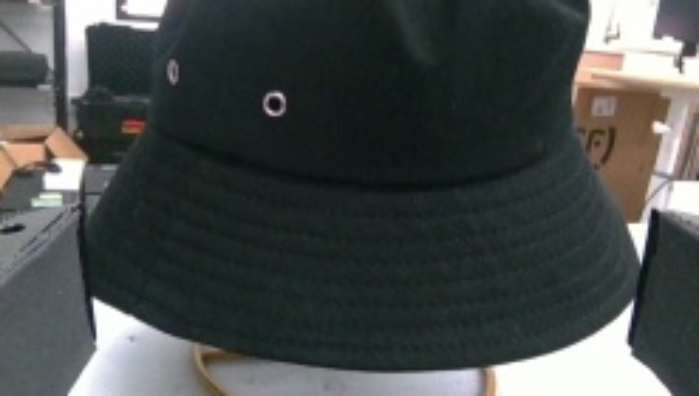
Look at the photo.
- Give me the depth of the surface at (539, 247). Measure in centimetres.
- 23.1 cm
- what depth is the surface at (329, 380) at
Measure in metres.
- 0.307 m
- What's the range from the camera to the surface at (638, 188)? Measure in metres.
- 2.809 m
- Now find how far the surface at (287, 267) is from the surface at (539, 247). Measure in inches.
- 3.7 in
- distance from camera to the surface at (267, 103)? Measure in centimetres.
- 21.3 cm
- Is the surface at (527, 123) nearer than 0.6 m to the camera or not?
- yes
